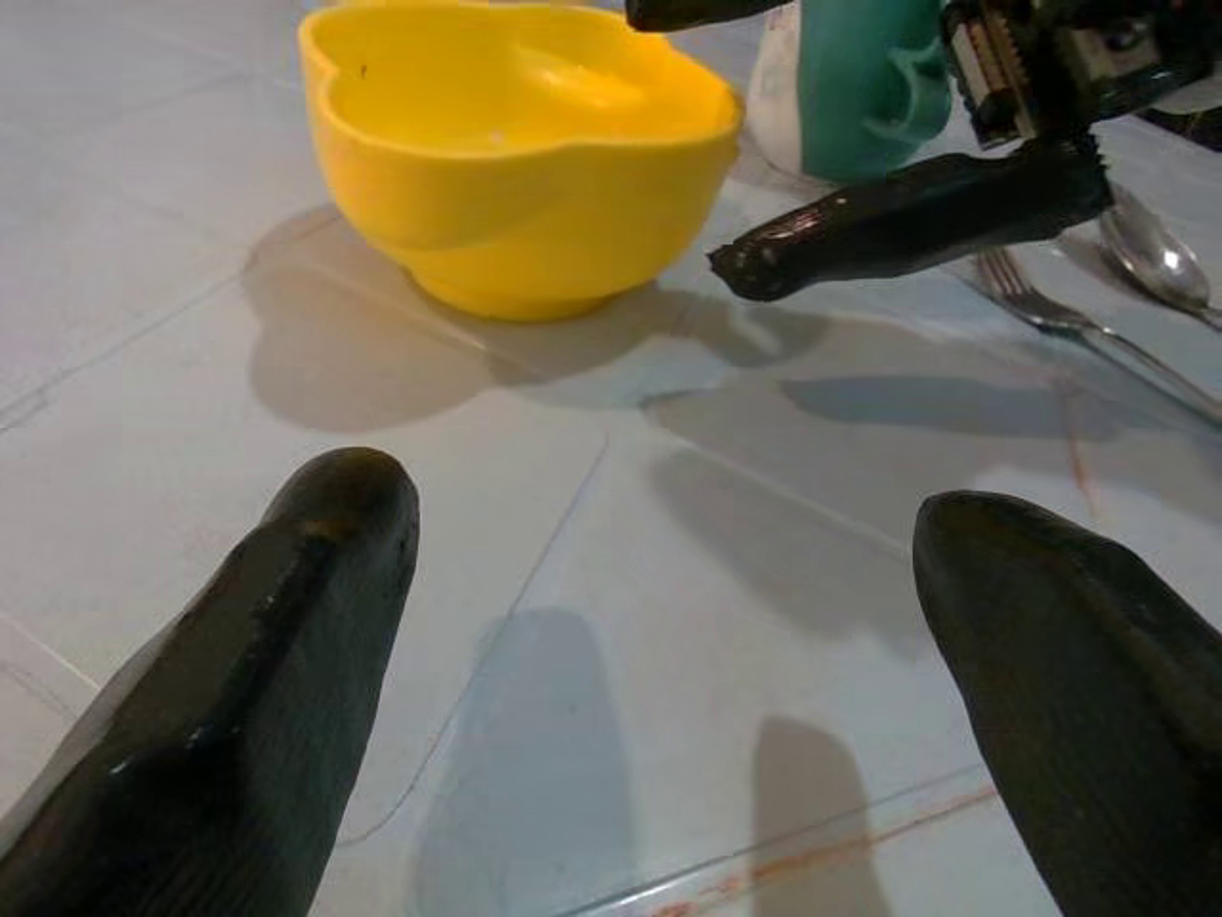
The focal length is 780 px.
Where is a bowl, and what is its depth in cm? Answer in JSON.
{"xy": [554, 100], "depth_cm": 24.1}
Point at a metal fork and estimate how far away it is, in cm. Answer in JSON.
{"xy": [1007, 281], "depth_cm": 25.8}
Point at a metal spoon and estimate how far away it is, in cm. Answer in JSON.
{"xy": [1152, 256], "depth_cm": 28.6}
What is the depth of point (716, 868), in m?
0.111
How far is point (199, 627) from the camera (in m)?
0.064
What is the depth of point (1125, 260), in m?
0.284
